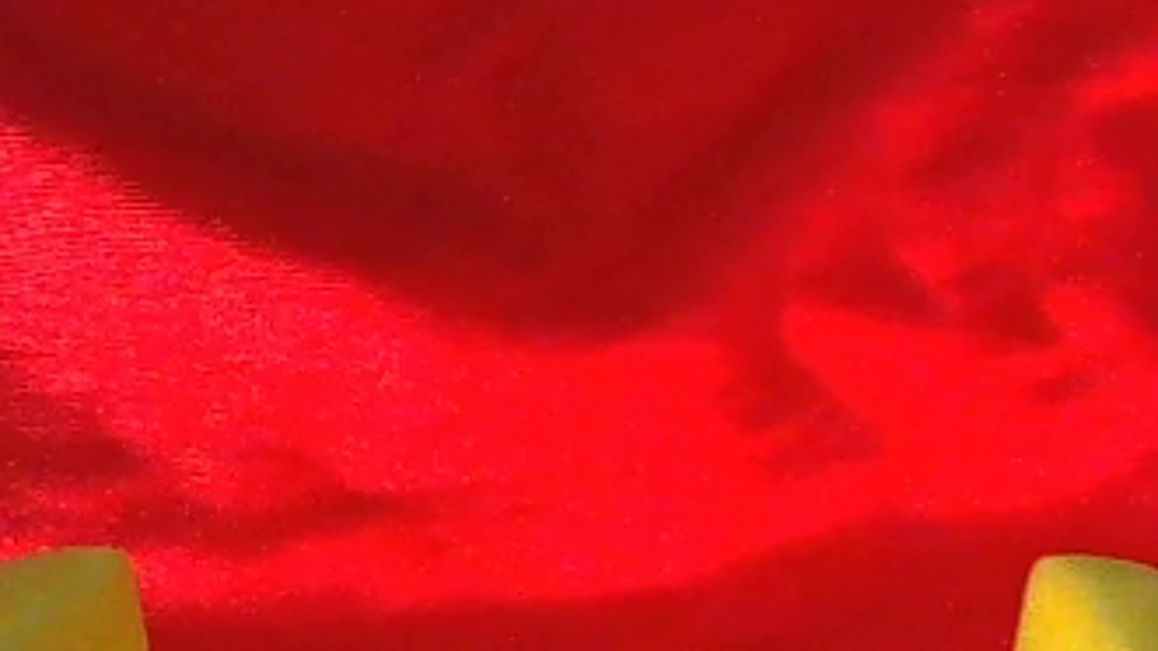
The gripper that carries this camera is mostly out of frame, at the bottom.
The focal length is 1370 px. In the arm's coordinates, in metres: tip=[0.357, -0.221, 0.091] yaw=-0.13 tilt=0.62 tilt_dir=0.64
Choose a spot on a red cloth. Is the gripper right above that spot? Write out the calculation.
Red cloth: pixel (585, 337)
Where the gripper would land: (325, 409)
Gap right in the picture ≈ 0.028 m
Gap up in the picture ≈ 0.007 m
Picture right, in the arm's axes = (cos(yaw), sin(yaw)) = (cos(-0.13), sin(-0.13)) = (0.992, -0.130)
Picture up, in the arm's axes = (-sin(yaw), cos(yaw)) = (0.130, 0.992)
Move = gap right × picture right + gap up × picture up = 0.028 × (0.992, -0.130) + 0.007 × (0.130, 0.992) = (0.029, 0.003) m
Goal = tip + move = (0.357, -0.221) + (0.029, 0.003) = (0.386, -0.218) m
Length of the move = √(0.029² + 0.003²) = 0.029 m
Lined up (within 0.02 m)? 0.029 ≥ 0.02, so no
